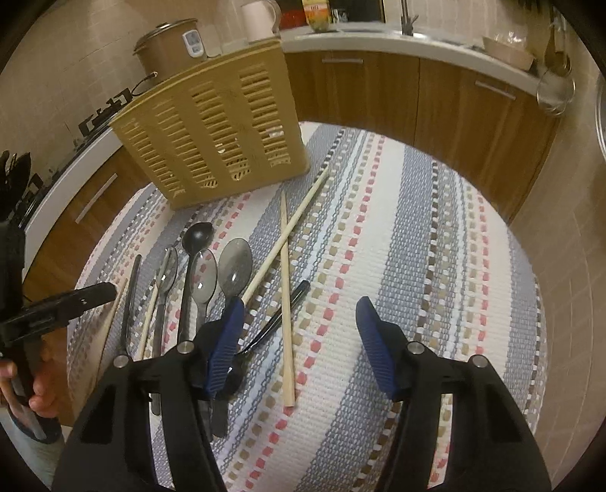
1. Pixel (x=368, y=144) — depth? Report lengths in centimeters.
26.4 cm.
2. Pixel (x=230, y=179) nearer to the lens than pixel (x=375, y=430)? Write 1 for yes and 0 for no.
0
3. What's the range from the camera to pixel (x=193, y=108)? Report lengths in centimeters.
16.0 cm.
4. Depth estimate for pixel (x=159, y=209), please. Report lengths in centimeters.
28.1 cm.
5. Distance of pixel (x=369, y=201) from the lens? Report lengths in centimeters.
21.7 cm.
